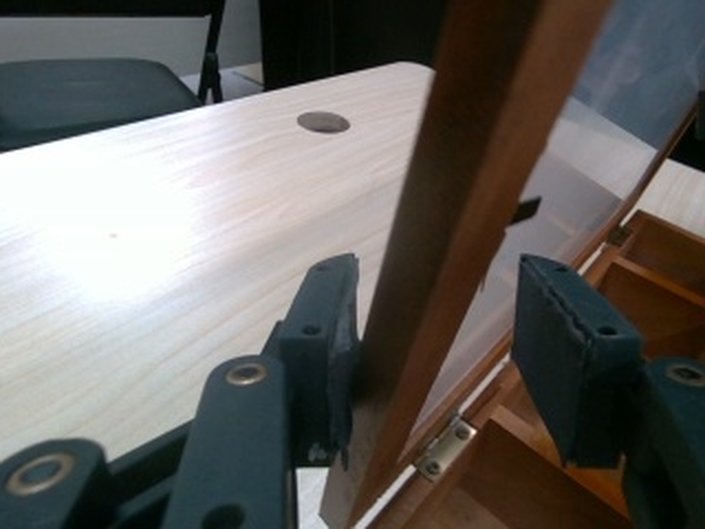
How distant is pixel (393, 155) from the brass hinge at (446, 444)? About 309 mm.
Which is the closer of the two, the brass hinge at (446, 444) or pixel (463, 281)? Pixel (463, 281), by the look of it.
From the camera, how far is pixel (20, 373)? Approximately 216 mm.
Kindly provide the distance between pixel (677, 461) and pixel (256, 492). 47 mm
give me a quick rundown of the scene A wooden box with a clear-panelled lid and divided compartments sits on a pale wood-grain table, with the dark gripper fingers either side of the lid's edge. The table has a round grey insert in its top and a bright glare patch on the left. A dark chair is behind it.
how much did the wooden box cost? Can't tell from the photo
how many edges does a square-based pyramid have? Eight edges
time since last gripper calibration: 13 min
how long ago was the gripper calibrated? It was calibrated 13 minutes ago.
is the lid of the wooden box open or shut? Open
